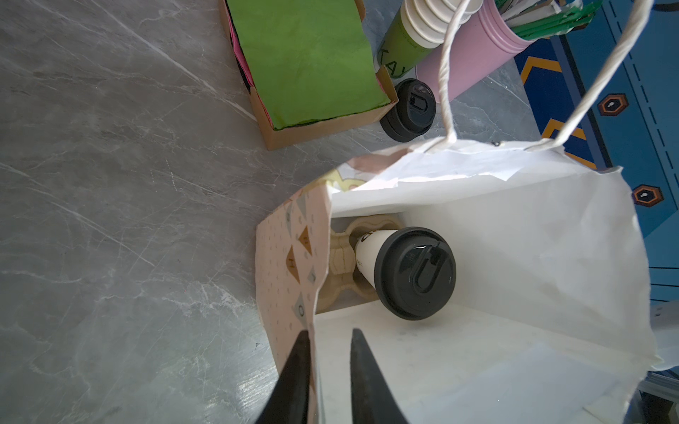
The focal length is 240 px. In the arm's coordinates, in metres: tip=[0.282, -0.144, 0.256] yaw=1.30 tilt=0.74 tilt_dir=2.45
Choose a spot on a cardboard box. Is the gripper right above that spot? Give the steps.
Cardboard box: at (312, 130)
Going straight down, the gripper lands at: (268, 284)
Error right in the image ≈ 0.046 m
Error up in the image ≈ 0.196 m
Image right, in the arm's axes = (cos(yaw), sin(yaw)) = (cos(1.30), sin(1.30)) = (0.267, 0.964)
Image up, in the arm's axes = (-sin(yaw), cos(yaw)) = (-0.964, 0.267)
Move = error right × image right + error up × image up = 0.046 × (0.267, 0.964) + 0.196 × (-0.964, 0.267) = (-0.177, 0.097) m
Goal = tip + move = (0.282, -0.144) + (-0.177, 0.097) = (0.105, -0.047) m
Distance to move = √((-0.177)² + 0.097²) = 0.202 m
Lined up (within 0.02 m)? 0.202 ≥ 0.02, so no
